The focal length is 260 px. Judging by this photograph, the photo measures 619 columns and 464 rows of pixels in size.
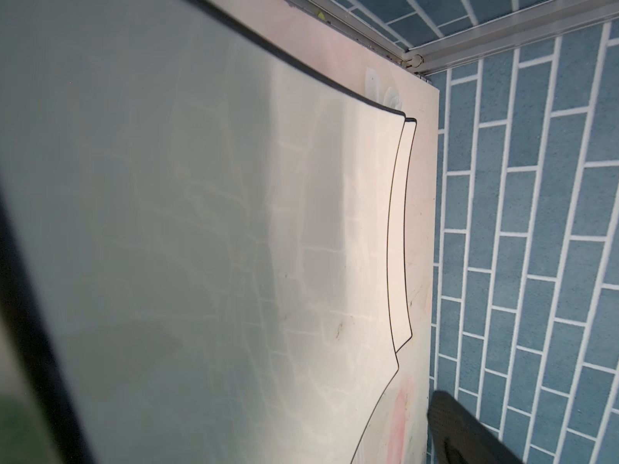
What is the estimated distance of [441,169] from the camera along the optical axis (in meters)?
0.442

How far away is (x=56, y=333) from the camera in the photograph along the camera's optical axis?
0.079 m

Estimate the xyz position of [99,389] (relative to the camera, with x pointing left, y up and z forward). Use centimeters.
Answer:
(7.1, -5.0, 8.7)

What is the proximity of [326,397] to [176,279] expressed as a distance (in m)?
0.158

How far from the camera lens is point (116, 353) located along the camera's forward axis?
0.090 metres

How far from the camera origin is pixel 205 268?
0.115m

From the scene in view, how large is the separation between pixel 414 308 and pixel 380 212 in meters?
0.194

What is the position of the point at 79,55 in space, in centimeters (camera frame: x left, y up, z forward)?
(6.8, 4.9, 8.4)

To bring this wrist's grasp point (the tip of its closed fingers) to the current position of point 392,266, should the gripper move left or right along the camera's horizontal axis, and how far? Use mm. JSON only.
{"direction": "right", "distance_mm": 94}

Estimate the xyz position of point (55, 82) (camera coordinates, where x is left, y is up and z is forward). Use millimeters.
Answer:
(72, 39, 80)

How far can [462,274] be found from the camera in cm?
45.6

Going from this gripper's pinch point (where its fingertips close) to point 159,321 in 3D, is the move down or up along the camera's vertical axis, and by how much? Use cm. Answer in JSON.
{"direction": "up", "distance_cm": 2.5}

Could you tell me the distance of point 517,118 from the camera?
37.0 cm

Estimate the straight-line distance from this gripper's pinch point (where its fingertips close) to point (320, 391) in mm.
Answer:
117

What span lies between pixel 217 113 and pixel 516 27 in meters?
0.432

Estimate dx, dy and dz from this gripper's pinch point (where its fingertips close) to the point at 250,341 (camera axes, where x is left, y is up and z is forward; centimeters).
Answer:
(3.3, 0.3, 4.6)

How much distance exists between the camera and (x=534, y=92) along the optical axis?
1.164ft

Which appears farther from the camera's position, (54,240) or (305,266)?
(305,266)

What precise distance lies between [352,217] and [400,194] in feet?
0.373

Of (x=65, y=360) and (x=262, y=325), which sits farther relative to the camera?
(x=262, y=325)

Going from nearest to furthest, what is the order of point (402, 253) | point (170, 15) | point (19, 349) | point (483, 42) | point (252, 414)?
point (19, 349) → point (170, 15) → point (252, 414) → point (402, 253) → point (483, 42)

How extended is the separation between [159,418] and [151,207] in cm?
7.8

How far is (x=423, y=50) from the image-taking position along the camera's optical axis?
398mm

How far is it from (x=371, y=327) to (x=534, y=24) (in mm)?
410

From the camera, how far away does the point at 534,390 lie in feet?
1.376

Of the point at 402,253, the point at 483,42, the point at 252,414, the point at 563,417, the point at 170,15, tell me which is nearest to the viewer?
the point at 170,15

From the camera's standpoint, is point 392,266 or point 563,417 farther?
point 563,417
